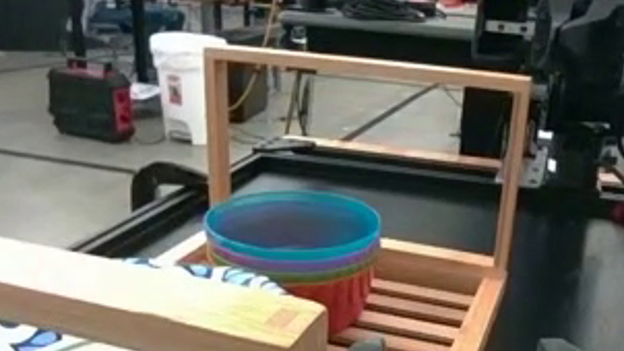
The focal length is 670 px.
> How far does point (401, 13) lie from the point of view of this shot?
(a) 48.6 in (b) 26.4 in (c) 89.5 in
a
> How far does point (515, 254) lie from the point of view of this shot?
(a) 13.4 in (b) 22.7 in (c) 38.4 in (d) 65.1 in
b
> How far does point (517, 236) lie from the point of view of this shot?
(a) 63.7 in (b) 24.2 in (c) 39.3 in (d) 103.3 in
b
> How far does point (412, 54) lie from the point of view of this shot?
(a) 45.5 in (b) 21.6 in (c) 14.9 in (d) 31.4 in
a
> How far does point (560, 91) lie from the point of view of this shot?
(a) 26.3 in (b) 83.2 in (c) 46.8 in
a
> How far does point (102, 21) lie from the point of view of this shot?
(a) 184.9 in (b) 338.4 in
a
